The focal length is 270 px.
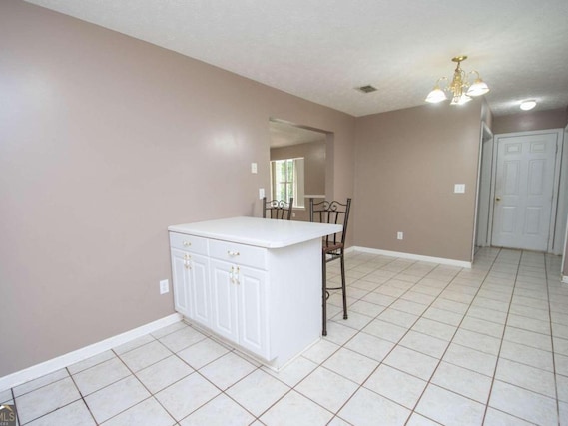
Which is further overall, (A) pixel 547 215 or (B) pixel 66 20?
(A) pixel 547 215

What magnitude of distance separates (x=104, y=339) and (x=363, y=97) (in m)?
3.94

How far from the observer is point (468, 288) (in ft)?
10.8

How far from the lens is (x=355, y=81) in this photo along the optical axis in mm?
3155

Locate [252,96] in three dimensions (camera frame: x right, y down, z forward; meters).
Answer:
(-0.36, -1.30, 3.00)

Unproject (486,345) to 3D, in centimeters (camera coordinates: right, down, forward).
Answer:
(153, 101, 214)

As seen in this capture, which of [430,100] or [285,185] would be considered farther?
[285,185]

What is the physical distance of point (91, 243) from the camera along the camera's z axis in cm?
193

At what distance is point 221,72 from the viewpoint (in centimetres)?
268

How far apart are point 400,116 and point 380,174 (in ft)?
3.13

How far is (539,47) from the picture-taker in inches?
96.2

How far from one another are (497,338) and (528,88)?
3.11 metres

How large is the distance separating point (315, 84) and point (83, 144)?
246 cm

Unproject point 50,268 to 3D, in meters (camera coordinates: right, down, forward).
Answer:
(-1.59, 0.38, 1.76)

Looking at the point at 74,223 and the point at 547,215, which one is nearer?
the point at 74,223

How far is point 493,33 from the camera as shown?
220cm

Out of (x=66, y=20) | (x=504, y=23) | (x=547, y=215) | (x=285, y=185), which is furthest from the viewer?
(x=285, y=185)

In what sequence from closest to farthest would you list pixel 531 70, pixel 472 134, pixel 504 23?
pixel 504 23 < pixel 531 70 < pixel 472 134

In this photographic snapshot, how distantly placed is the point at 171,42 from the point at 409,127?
143 inches

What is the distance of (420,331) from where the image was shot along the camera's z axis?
7.67ft

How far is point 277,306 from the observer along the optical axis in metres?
1.73

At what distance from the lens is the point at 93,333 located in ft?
6.44

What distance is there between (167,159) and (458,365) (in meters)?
2.71
